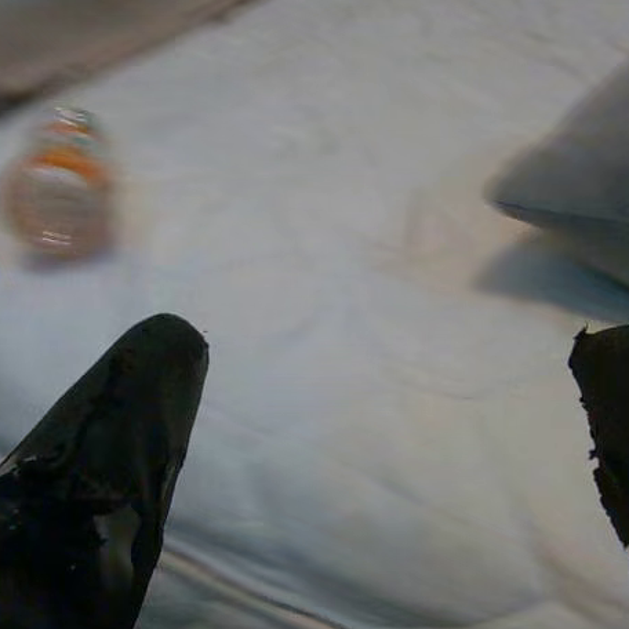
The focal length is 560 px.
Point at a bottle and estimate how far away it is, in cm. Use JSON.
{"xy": [55, 191], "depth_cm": 32.2}
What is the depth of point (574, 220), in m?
0.285
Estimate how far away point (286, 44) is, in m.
0.713
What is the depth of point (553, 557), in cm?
24.7
